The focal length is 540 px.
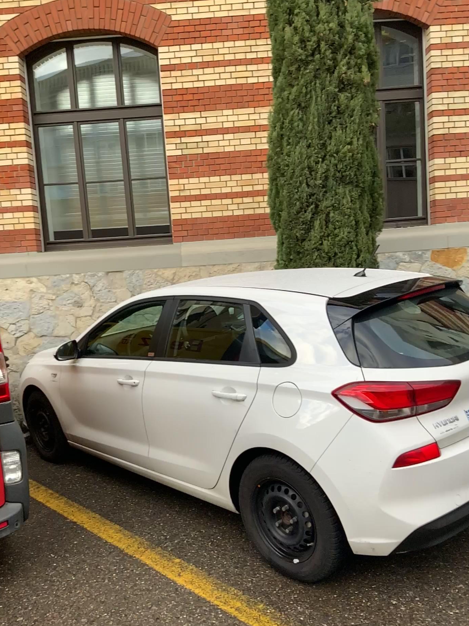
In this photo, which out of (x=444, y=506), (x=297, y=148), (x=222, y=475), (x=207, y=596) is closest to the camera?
(x=444, y=506)

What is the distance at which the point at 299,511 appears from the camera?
2.60m

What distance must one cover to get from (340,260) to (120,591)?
3.27 meters

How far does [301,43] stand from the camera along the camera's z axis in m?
4.74

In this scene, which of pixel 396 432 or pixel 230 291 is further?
pixel 230 291

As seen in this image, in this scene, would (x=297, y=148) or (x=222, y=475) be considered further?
(x=297, y=148)

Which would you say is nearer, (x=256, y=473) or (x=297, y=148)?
(x=256, y=473)

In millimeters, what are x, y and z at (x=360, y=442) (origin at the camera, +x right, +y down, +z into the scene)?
(544, 559, 2354)

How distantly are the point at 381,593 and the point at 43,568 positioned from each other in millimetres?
1761

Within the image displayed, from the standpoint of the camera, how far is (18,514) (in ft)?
9.21

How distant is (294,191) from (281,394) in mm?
2746

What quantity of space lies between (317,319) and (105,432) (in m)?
1.99

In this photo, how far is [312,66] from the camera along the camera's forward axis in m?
4.73

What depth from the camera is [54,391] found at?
4.37 m

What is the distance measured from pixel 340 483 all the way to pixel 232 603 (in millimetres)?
771

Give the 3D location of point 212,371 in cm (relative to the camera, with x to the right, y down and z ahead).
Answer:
(-12, 32, 300)

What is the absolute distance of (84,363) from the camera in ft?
13.0

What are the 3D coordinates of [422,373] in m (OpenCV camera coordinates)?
(0.83, 0.27, 2.41)

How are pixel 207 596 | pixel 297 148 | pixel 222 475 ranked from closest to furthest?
pixel 207 596 → pixel 222 475 → pixel 297 148

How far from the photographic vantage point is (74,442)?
425cm

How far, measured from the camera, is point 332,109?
4788 mm

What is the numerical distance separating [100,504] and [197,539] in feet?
2.87

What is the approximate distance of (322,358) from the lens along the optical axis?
257 centimetres
